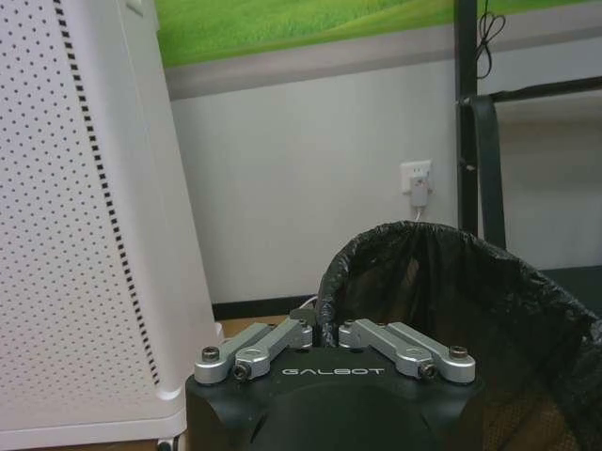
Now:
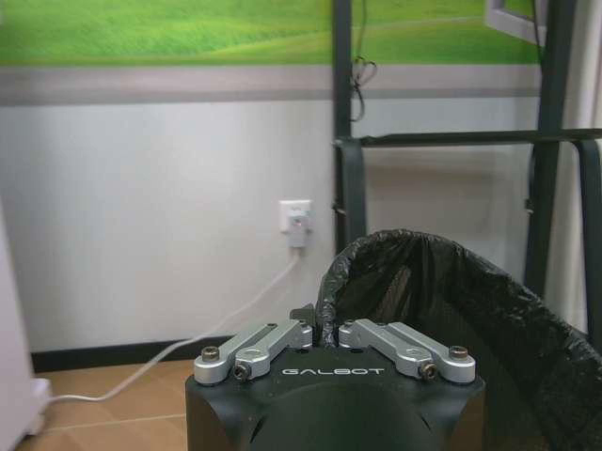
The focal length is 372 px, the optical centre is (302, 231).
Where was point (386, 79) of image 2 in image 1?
[508, 30]
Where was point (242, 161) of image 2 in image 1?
[365, 128]
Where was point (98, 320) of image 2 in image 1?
[245, 278]
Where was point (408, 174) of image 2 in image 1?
[533, 126]
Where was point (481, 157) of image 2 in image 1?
out of view
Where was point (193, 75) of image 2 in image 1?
[317, 53]
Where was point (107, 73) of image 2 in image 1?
[244, 61]
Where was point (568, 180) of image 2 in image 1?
out of view
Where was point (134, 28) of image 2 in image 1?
[264, 17]
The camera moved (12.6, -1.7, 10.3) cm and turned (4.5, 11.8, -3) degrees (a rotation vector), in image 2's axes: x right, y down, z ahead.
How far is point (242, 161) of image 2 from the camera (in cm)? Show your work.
Match in image 1: (365, 128)
Lens distortion: small
Without the rotation = (365, 128) rotated by (-4.5, -11.8, 3) degrees = (292, 162)
Shift in x = 292 − 242 = 50 px
Pixels from centre = 292 − 302 = -10 px
Depth = (focal length × move right − pixels from centre × move ahead) ÷ shift = (372 × 12.6 − (-10) × 10.3) ÷ 50 = (4687.2 − (-103)) ÷ 50 = 4790.2 ÷ 50 = 95.8 cm
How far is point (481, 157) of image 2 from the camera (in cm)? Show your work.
Match in image 1: out of view, so can't triangulate
Depth ≈ 103.9 cm
